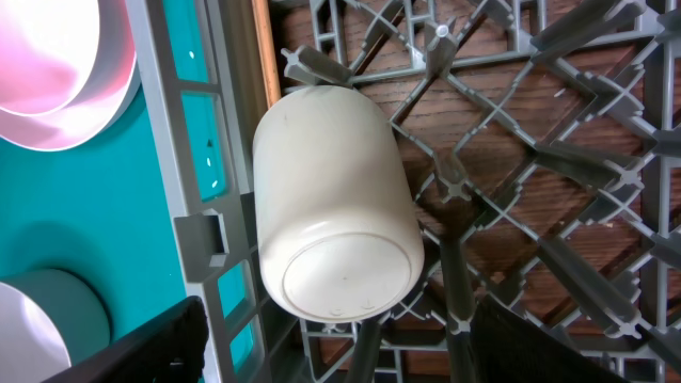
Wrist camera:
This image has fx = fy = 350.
[request] At what distance from the camera does point (231, 138) appear (cm)?
[reply] 17.5 cm
[request] What's the camera's distance to point (65, 271) (cm)?
[reply] 29.8 cm
[request] Which is further off, point (640, 328) or point (396, 289)?
[reply] point (640, 328)
[request] Tell me the distance from the viewpoint to point (445, 283). Answer in cm.
[reply] 15.9 cm
